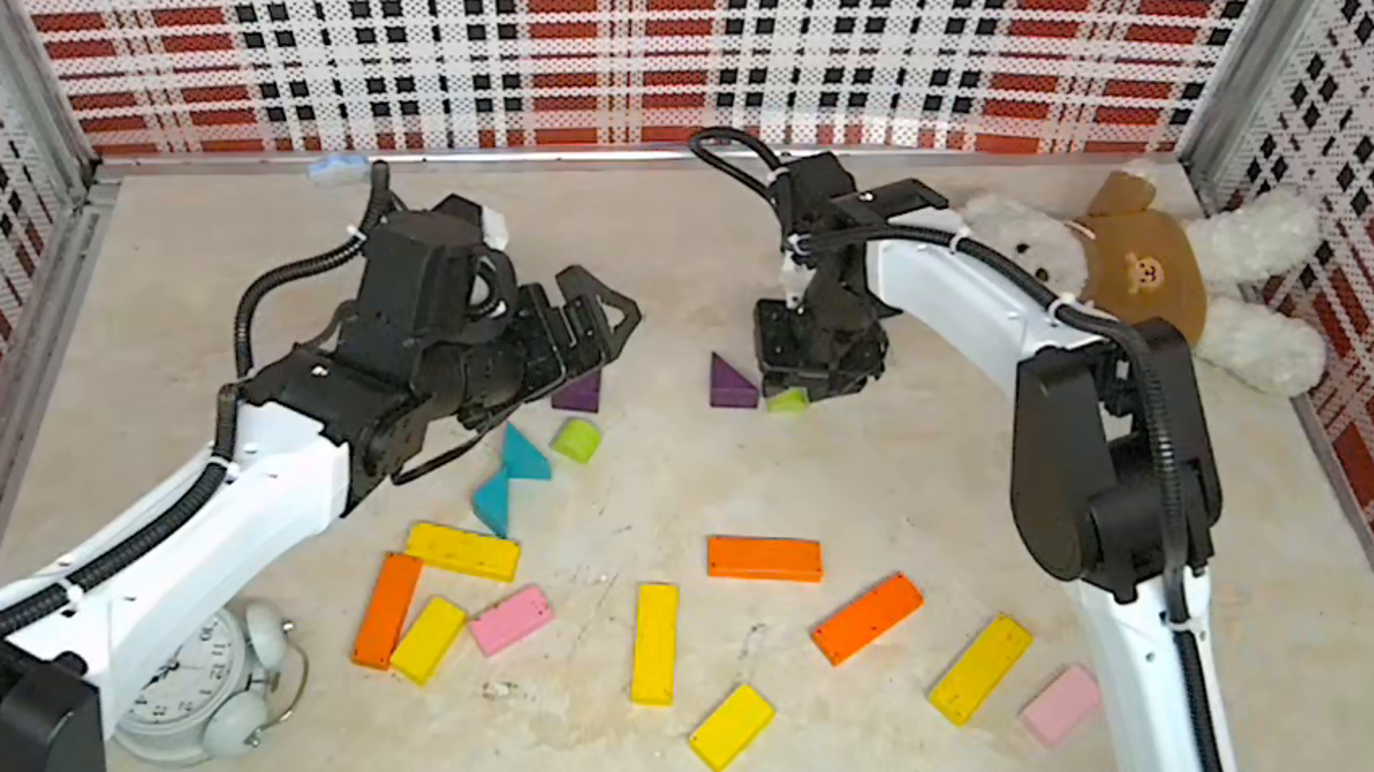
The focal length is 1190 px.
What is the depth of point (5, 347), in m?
1.145
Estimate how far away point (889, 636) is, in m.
0.912
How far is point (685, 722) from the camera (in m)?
0.863
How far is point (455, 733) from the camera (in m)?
0.869
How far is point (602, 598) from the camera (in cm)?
93.0
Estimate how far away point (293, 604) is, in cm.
92.6
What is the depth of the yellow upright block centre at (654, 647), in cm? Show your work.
True size ≈ 9.4 cm
Endpoints: (654, 583), (654, 711)
Apparent size = 711 - 583 = 128 px
Depth = focal length · true size / apparent size = 1190 · 9.4 / 128 = 87.4 cm
